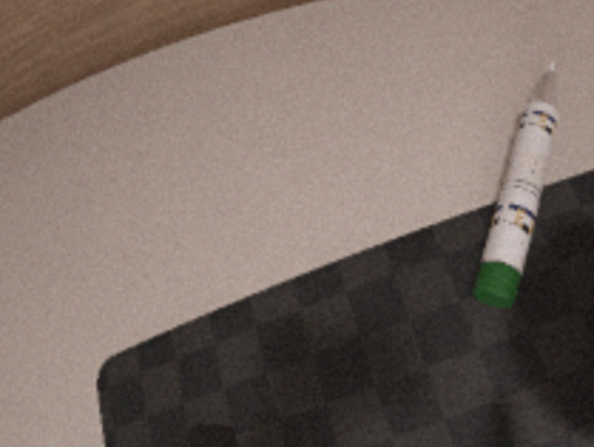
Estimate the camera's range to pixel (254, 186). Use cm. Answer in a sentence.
The camera is separated from pixel (254, 186) by 29.3 centimeters.
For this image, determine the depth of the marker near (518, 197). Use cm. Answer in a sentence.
The range from the camera to the marker near (518, 197) is 21.4 centimeters.
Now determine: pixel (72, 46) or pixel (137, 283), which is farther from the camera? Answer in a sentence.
When pixel (72, 46) and pixel (137, 283) are compared by camera distance, the farther is pixel (72, 46).
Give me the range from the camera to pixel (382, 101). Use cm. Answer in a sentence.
Pixel (382, 101) lies at roughly 29.2 centimeters from the camera.
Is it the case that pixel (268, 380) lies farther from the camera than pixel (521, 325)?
Yes.
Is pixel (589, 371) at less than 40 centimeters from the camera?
Yes.
